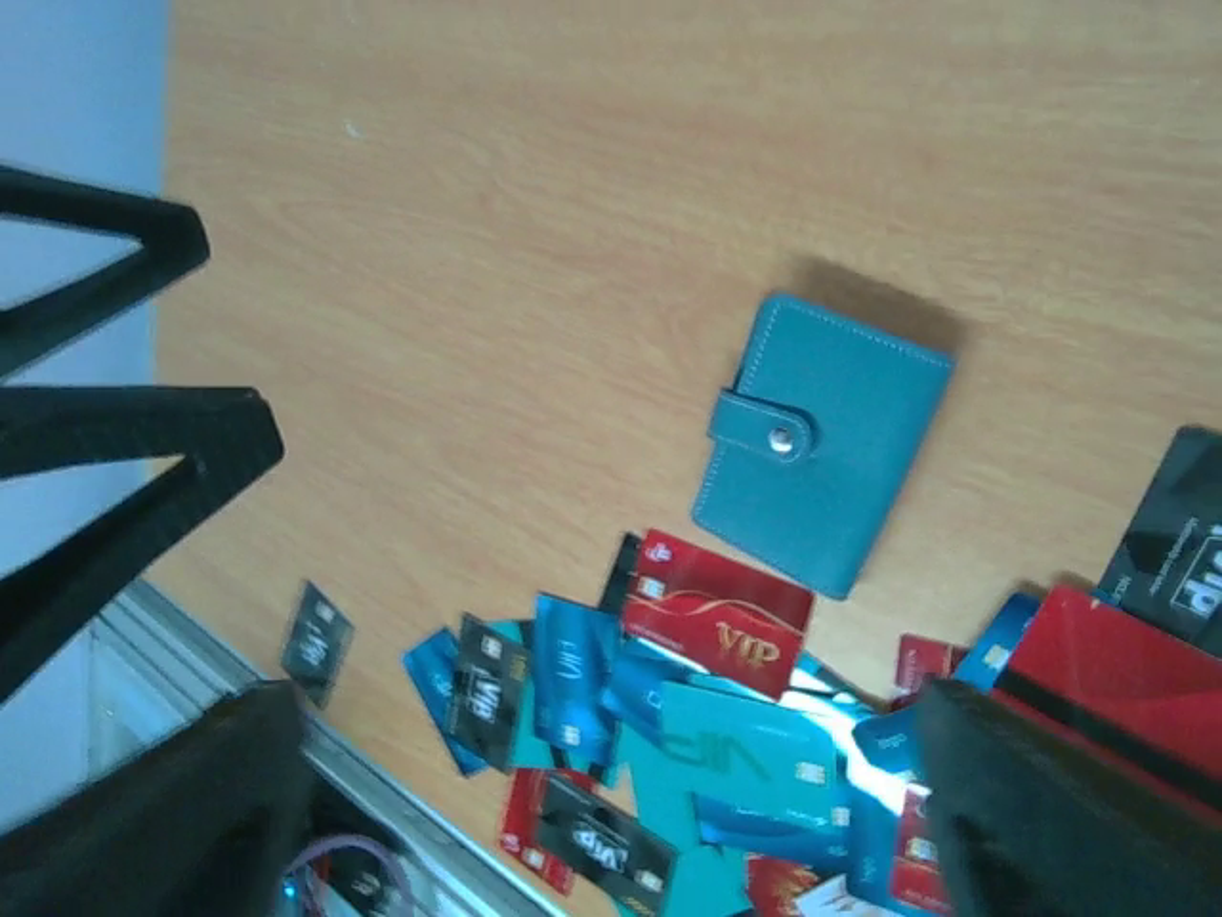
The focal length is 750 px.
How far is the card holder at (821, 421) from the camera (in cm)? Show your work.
Physical size ≈ 10.3 cm
Edges: (758, 556), (863, 325)
Apparent size = √((863 - 758)² + (556 - 325)²) = 254 px
Depth = focal length × physical size / apparent size = 750 × 10.3 / 254 = 30.4 cm
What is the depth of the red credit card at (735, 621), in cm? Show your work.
Physical size ≈ 8.6 cm
Edges: (633, 581), (800, 647)
Apparent size = √((800 - 633)² + (647 - 581)²) = 180 px
Depth = focal length × physical size / apparent size = 750 × 8.6 / 180 = 35.8 cm
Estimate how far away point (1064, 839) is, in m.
0.071
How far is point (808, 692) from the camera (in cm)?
33.2
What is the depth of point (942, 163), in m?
0.279
